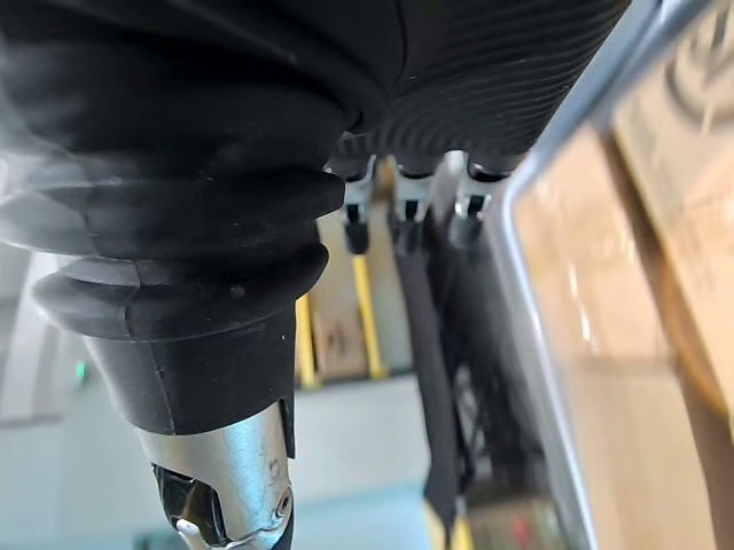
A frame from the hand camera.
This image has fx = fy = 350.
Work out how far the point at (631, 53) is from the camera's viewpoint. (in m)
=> roughly 0.228 metres
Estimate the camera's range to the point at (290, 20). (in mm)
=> roughly 43 millimetres
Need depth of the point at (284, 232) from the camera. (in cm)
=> roughly 6.2 centimetres
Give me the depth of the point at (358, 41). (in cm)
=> roughly 5.0 centimetres
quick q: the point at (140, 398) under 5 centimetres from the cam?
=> nope
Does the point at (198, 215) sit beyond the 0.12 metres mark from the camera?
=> nope
